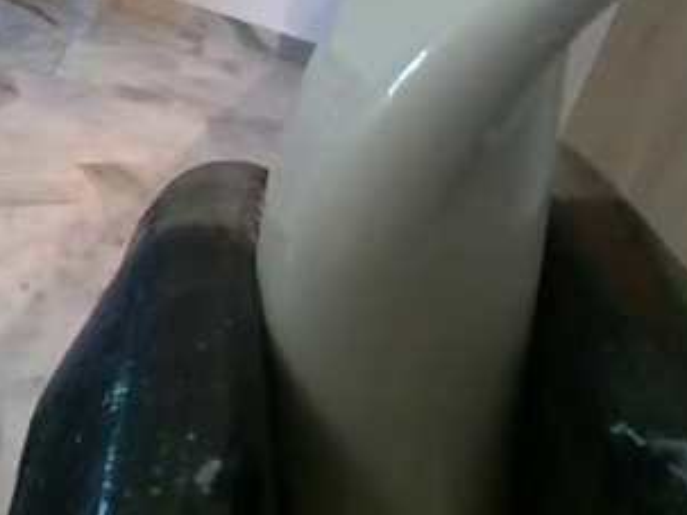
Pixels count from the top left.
- Is point 418,327 more than 0.04 m from where the picture was taken? True or false?
- True
- Point 223,237 — depth? Round it.
- Roughly 0.07 m.
- Guess how far point 246,264 is from the lens. Round it.
- Roughly 0.07 m.
- How far does point 370,414 lie from the point of view of this shot? Round it.
- Looks like 0.07 m.
- Tell me the distance from the camera to point 264,316. Round it.
- Point 264,316 sits about 0.07 m away.
- From the viewpoint of this shot, is point 318,352 under 0.04 m away? True or false?
- False
- Could you estimate how far point 391,491 is from the camera? Round it.
- Around 0.07 m.
